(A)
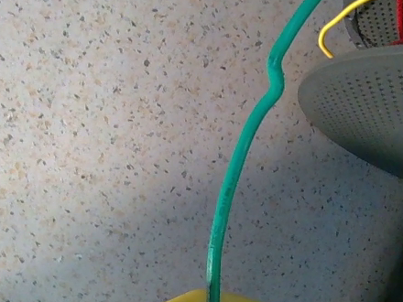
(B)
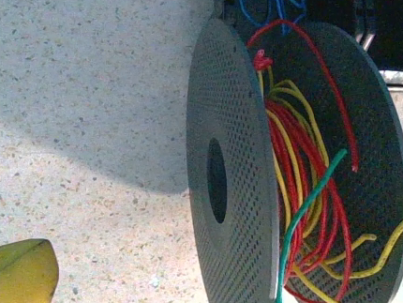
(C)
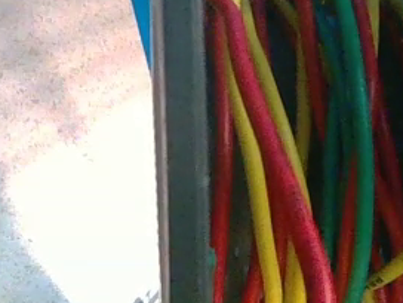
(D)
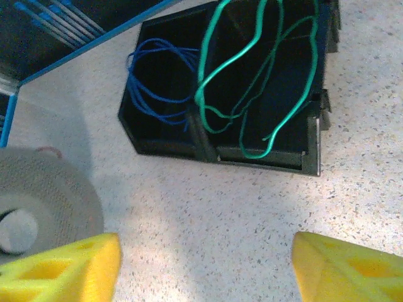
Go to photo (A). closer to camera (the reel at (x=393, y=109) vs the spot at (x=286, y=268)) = reel at (x=393, y=109)
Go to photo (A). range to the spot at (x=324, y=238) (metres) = 0.265
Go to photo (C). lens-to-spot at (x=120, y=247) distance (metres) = 0.644
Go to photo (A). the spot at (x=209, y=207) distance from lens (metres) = 0.236
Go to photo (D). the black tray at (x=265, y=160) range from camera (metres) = 0.250
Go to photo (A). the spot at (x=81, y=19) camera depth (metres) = 0.206
